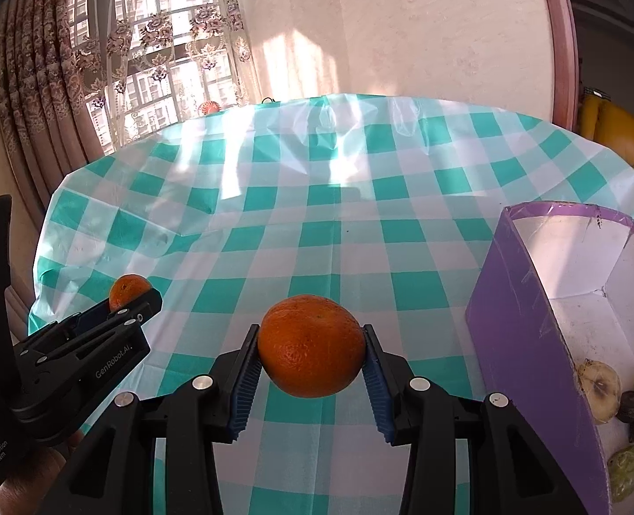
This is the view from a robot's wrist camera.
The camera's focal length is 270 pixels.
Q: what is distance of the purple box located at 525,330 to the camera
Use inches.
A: Approx. 4.7 inches
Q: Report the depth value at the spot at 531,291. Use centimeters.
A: Approx. 11.7 centimeters
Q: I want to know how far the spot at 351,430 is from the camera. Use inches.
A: Approx. 6.7 inches
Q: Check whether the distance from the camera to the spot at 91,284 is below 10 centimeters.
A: No
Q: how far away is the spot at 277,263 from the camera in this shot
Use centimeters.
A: Approx. 33.7 centimeters
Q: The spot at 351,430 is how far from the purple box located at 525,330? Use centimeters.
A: Approx. 14.0 centimeters
